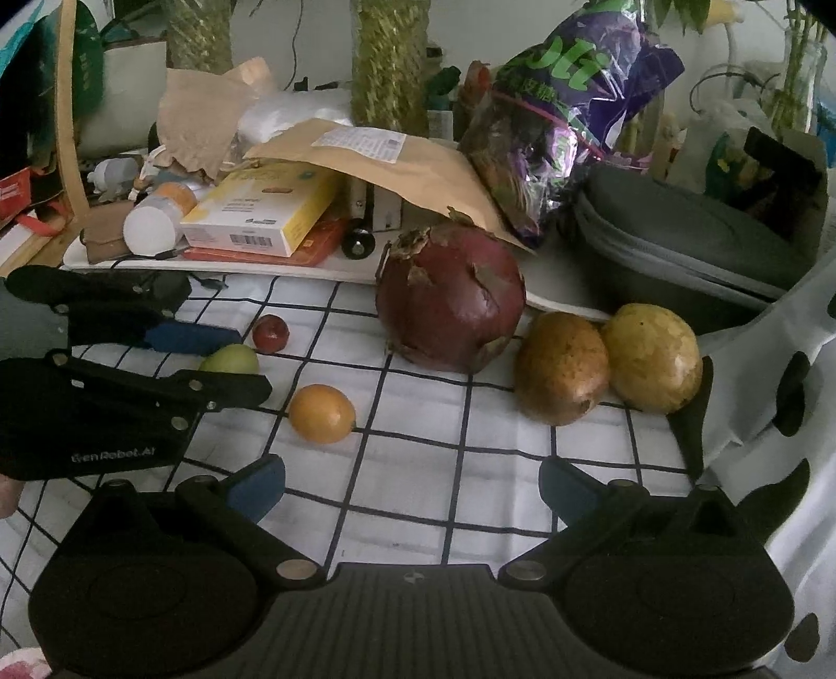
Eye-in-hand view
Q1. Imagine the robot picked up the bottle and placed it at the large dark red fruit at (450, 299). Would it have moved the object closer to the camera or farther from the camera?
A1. Closer

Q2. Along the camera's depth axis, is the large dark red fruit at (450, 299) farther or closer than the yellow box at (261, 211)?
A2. Closer

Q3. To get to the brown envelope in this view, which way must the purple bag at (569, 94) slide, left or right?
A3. Left

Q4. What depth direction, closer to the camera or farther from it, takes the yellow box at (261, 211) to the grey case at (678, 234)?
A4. Closer

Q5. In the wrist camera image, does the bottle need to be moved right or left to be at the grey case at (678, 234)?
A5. Right

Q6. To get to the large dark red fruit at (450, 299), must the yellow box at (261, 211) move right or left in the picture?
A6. Right

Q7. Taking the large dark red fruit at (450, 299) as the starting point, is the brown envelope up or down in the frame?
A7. Up

